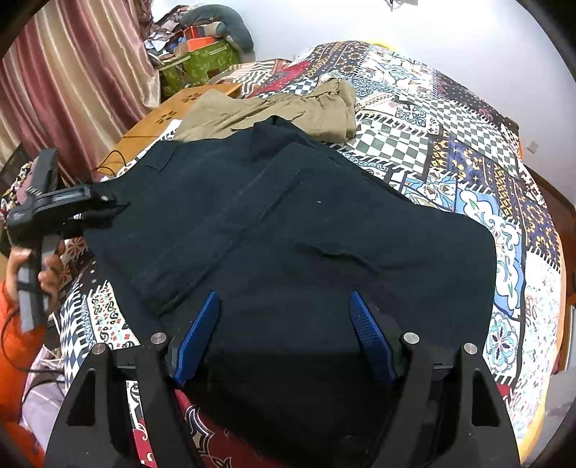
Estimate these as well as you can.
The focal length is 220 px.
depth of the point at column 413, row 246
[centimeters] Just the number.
13
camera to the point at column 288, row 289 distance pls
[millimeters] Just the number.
136
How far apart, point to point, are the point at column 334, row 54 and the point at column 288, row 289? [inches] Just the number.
26
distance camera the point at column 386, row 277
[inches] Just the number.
5
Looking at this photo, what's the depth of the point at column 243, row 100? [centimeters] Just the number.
41
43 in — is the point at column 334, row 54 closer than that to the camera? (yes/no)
yes
